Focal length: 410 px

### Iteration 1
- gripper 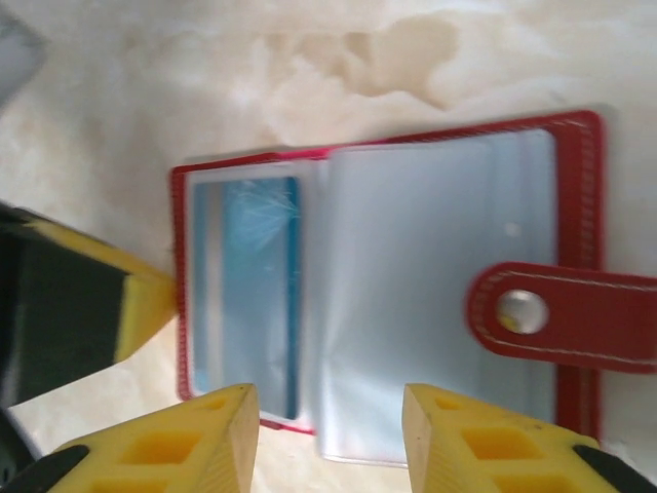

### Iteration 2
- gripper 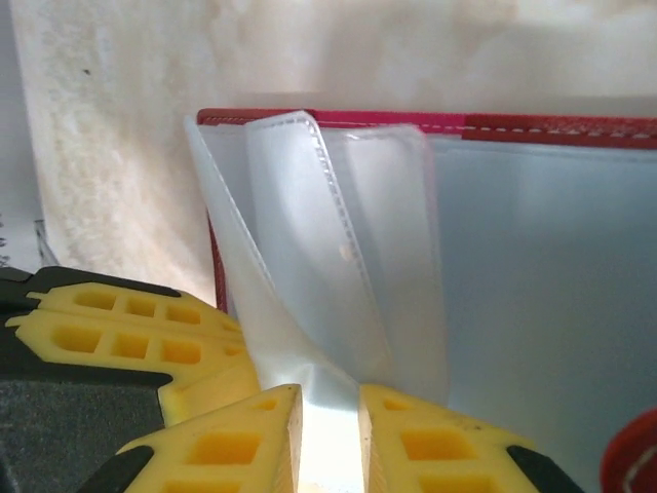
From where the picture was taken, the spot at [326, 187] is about 10 cm away.
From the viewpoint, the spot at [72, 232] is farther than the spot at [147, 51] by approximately 19 cm.
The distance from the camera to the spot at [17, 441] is 8 cm.
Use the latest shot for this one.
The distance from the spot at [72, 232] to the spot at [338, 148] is 37 cm.
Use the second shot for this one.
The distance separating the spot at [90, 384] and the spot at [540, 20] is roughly 11 cm.
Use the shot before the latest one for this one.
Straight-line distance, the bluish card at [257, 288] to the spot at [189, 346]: 5 cm.
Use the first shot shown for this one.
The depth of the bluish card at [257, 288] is 15 cm.
